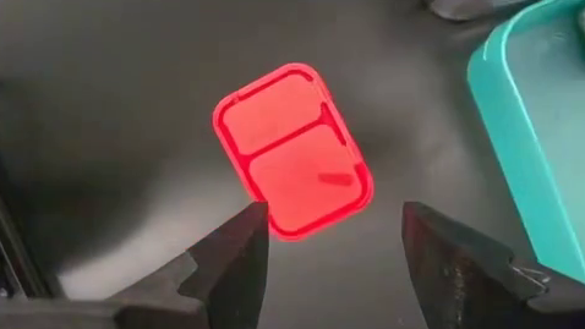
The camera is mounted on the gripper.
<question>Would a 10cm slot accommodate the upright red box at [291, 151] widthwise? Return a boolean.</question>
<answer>true</answer>
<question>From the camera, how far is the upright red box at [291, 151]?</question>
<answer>15.9cm from the camera.</answer>
